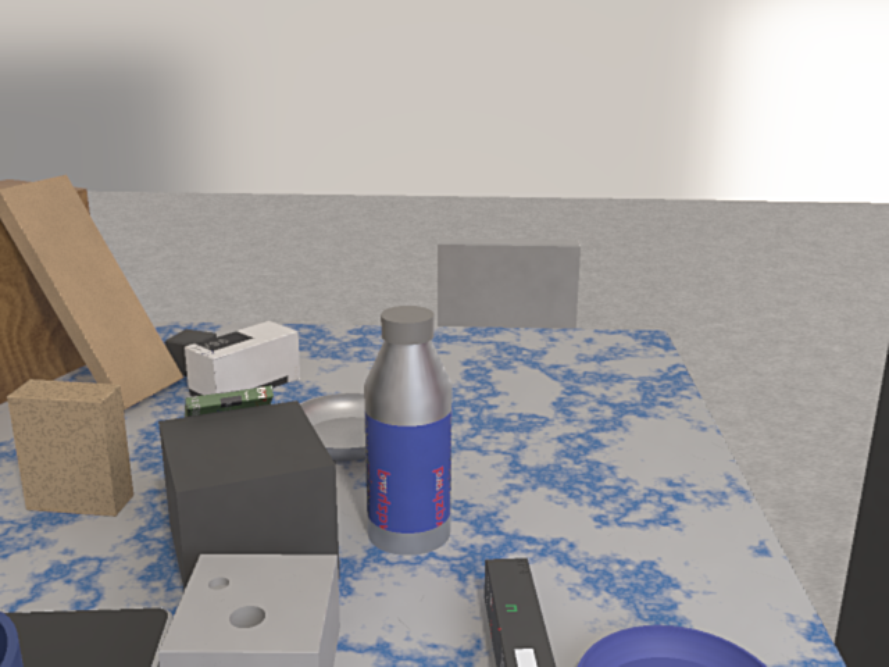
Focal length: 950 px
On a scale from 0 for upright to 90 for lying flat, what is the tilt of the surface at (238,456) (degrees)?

approx. 90°

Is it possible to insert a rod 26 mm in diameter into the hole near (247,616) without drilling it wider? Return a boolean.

false

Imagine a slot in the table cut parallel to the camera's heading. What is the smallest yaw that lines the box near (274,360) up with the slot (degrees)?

approx. 42°

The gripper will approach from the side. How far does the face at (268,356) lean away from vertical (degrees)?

approx. 0°

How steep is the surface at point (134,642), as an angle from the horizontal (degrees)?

approx. 0°

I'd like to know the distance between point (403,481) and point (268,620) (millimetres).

approx. 132 mm

